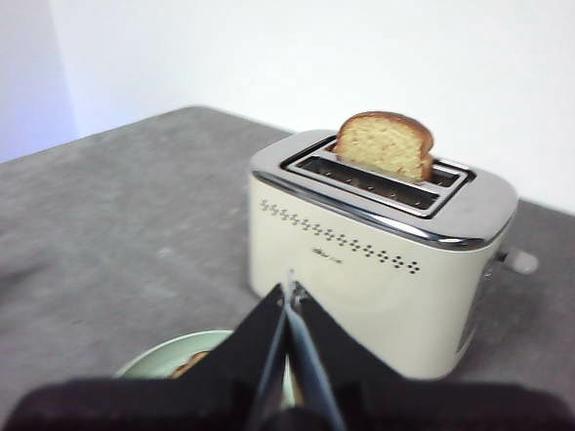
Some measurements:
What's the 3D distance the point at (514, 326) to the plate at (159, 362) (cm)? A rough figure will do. Estimated: 39 cm.
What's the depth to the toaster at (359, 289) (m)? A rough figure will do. That's 0.40 m.
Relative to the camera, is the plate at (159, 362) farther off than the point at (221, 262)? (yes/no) No.
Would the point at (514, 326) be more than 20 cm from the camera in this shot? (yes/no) Yes.
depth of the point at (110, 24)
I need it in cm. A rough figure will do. The camera is 120 cm from the point at (110, 24).
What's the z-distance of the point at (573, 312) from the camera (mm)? That's 527 mm.
